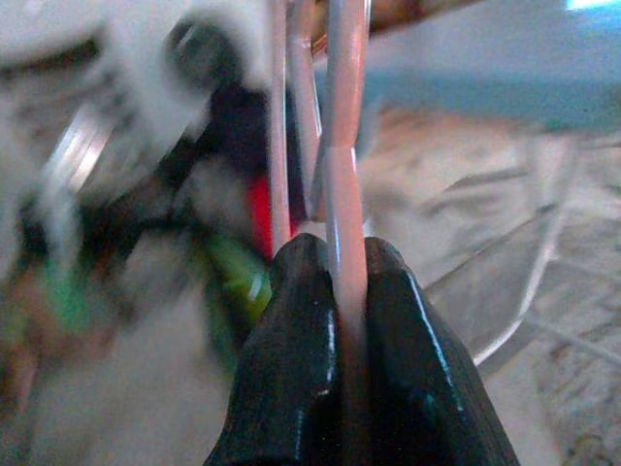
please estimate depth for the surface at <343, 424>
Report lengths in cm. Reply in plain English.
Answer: Maybe 6.2 centimetres.
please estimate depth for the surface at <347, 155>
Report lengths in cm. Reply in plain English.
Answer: Maybe 7.7 centimetres.
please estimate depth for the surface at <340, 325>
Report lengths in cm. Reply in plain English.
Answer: Maybe 6.5 centimetres.
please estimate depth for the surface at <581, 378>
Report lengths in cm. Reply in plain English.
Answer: Maybe 85.1 centimetres.
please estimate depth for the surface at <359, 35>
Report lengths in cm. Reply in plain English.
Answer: Maybe 6.9 centimetres.
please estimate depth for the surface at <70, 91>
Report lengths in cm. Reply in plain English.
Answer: Maybe 83.4 centimetres.
